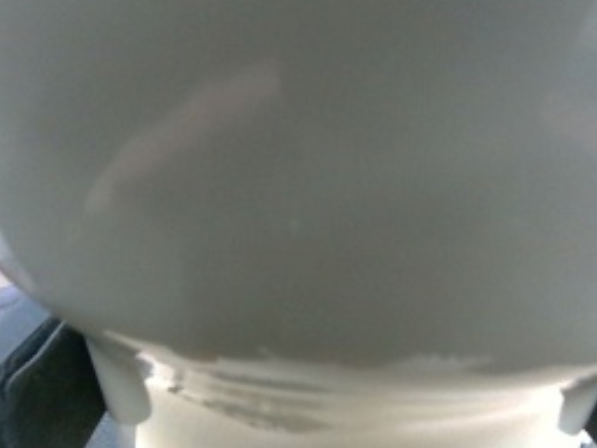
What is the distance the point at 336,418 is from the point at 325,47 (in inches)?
1.69

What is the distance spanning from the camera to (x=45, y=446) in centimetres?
7.1

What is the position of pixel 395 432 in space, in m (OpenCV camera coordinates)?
(0.012, 0.026, 0.062)

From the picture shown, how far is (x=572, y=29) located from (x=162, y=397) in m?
0.063

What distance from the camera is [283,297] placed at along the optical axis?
0.049m

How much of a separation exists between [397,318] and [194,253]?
0.021 m

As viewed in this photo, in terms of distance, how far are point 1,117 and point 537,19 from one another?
0.049 m

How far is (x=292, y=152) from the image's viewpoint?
44mm

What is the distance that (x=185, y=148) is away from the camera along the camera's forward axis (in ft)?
0.148

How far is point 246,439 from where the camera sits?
66 millimetres

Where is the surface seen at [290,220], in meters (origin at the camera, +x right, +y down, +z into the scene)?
(-0.001, 0.000, 0.046)

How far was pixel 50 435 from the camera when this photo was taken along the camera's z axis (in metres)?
0.072

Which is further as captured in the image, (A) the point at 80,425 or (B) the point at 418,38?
(A) the point at 80,425

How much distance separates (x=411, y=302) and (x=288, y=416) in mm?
25

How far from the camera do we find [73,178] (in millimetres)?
50

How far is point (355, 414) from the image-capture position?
0.196ft

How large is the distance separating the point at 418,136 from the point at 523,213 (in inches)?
0.48

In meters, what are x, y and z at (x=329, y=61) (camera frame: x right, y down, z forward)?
(0.002, -0.013, 0.041)

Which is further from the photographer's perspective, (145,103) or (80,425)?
(80,425)

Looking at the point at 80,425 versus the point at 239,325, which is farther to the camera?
the point at 80,425

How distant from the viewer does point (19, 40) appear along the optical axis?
0.045 m
